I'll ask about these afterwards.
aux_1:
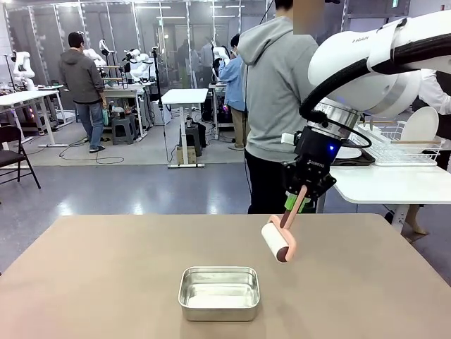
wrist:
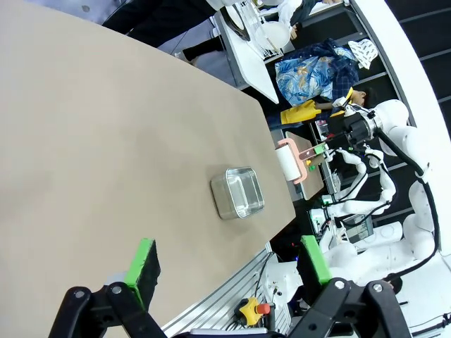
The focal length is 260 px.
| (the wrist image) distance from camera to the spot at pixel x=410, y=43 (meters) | 3.20 |
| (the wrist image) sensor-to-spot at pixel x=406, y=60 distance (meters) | 3.29 |
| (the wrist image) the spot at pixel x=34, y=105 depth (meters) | 0.28 |
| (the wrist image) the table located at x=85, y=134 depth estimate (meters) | 0.36 |
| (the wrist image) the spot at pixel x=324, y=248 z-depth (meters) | 2.03 |
